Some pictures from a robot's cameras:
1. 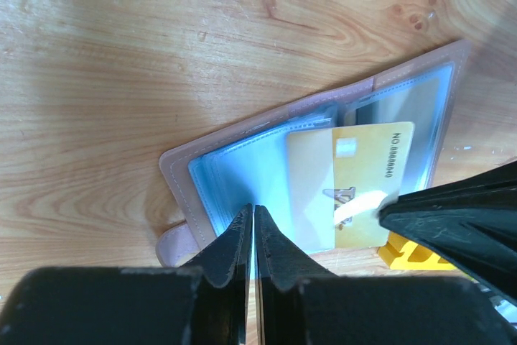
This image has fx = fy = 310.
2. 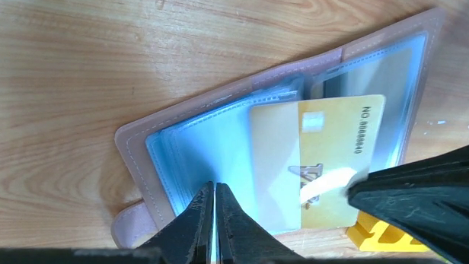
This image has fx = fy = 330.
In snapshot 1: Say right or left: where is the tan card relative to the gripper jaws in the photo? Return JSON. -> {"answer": "right"}
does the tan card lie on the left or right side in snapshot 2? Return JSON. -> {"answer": "right"}
